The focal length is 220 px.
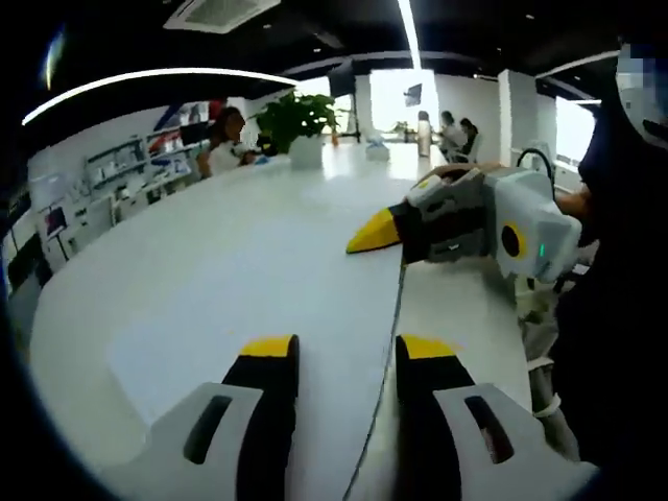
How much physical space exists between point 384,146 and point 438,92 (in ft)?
17.552

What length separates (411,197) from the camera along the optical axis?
0.536ft

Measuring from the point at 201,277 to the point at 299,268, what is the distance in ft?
0.370

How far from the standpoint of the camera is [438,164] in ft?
2.523

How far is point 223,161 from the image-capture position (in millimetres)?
1361

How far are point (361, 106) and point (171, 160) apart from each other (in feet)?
16.002

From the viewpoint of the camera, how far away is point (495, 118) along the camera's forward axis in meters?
3.976

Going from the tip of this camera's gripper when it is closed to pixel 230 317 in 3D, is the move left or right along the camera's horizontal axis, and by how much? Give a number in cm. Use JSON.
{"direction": "left", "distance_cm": 8.5}

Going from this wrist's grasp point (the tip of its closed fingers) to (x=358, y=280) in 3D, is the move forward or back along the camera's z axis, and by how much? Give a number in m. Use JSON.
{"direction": "forward", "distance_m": 0.037}

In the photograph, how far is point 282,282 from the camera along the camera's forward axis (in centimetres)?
17.7

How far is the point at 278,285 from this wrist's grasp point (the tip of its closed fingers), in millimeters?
74

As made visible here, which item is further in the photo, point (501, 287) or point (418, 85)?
point (418, 85)

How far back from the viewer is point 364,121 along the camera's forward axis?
5113 mm

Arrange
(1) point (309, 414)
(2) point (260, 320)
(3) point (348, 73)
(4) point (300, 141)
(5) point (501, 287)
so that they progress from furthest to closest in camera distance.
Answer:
(3) point (348, 73)
(4) point (300, 141)
(5) point (501, 287)
(2) point (260, 320)
(1) point (309, 414)

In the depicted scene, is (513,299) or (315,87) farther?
(315,87)

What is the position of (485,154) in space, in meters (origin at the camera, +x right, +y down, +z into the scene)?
(3.620, -2.297, 4.499)

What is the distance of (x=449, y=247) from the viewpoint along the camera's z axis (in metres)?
0.175

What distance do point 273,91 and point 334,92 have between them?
4.214 m

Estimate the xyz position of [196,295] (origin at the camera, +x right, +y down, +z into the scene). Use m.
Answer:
(-0.140, 0.049, 0.171)

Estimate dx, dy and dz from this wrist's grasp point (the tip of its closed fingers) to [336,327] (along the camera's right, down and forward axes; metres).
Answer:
(-0.002, 0.000, 0.004)

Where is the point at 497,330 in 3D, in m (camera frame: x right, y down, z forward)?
(0.117, 0.066, 0.131)

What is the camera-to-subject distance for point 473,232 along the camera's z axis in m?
0.165

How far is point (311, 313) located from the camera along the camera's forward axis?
0.467 feet

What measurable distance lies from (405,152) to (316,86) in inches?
203.63

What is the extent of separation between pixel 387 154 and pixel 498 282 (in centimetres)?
79.7

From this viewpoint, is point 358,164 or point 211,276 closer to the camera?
point 211,276

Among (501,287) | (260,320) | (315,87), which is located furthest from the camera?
(315,87)
